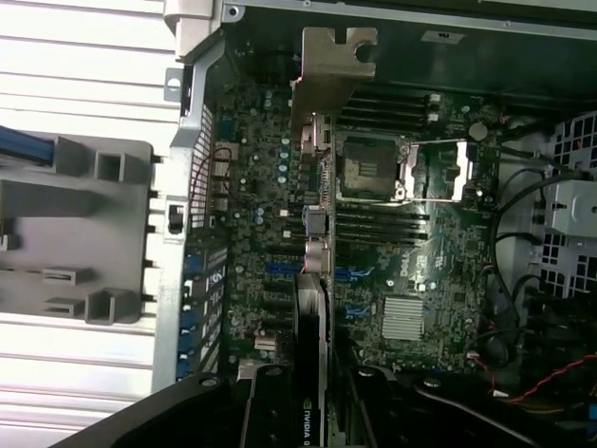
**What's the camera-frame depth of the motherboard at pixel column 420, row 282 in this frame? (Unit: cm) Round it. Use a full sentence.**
The motherboard at pixel column 420, row 282 lies at roughly 41 cm from the camera.

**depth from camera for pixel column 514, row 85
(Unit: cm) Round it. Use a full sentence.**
From the lens, pixel column 514, row 85 is about 38 cm away.

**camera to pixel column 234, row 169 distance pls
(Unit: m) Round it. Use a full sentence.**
The camera is separated from pixel column 234, row 169 by 0.40 m.

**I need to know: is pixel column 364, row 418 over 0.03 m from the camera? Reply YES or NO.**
YES

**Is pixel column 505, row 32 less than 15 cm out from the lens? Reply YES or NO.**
NO

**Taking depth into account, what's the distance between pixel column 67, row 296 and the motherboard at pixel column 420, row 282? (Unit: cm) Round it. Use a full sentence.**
Between pixel column 67, row 296 and the motherboard at pixel column 420, row 282, the distance is 40 cm.

